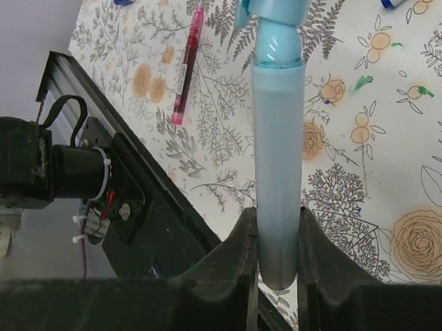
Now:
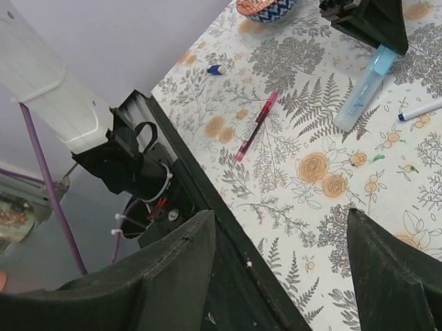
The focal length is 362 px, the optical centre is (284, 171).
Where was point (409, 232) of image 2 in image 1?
[435, 203]
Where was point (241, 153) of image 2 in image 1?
[178, 113]
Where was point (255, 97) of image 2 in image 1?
[178, 25]
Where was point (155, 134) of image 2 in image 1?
[84, 106]
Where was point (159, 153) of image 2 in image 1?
[94, 131]
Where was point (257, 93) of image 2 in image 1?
[179, 19]
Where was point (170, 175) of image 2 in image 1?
[107, 161]
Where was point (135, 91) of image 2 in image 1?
[52, 53]
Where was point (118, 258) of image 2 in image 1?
[90, 268]
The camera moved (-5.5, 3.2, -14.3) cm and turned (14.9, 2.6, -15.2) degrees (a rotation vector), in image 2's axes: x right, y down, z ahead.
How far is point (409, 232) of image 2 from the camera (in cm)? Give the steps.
Same point in image 1: (435, 203)
Lens distortion: small
Corrected for the turn = (435, 203) rotated by (-14.9, -2.6, 15.2) degrees = (399, 340)
Disparity in y = 340 - 232 = 108 px
Pixels from centre = 340 - 171 = 169 px
Depth = (focal length * move down - pixels from centre * move ahead) / disparity = (362 * 3.2 - 169 * (-14.3)) / 108 = (1158.4 - (-2416.7)) / 108 = 3575.1 / 108 = 33.1 cm
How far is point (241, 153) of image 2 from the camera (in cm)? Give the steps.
Same point in image 1: (178, 113)
Lens distortion: small
Corrected for the turn = (178, 113) rotated by (-14.9, -2.6, 15.2) degrees = (169, 179)
Disparity in x = 169 - 241 = -72 px
Pixels from centre = 169 - 284 = -115 px
Depth = (focal length * move right - pixels from centre * move ahead) / disparity = (362 * (-5.5) - (-115) * (-14.3)) / (-72) = (-1991 - 1644.5) / (-72) = -3635.5 / (-72) = 50.5 cm
